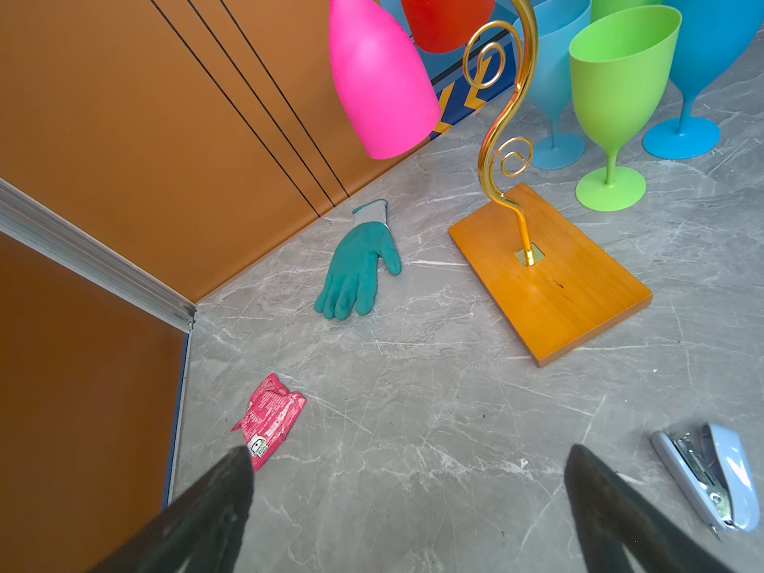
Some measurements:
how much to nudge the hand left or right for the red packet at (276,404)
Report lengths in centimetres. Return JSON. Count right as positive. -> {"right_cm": -16.5}
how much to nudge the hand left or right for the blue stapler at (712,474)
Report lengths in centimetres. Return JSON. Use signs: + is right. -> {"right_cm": 20.5}
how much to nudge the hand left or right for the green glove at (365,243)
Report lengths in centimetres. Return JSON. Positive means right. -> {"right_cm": -6.3}
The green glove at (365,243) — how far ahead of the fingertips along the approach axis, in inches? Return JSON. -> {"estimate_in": 16.2}
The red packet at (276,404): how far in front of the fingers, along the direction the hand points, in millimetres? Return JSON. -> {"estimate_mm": 239}
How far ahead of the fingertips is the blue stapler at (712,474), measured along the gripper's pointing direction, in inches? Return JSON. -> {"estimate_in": 3.0}
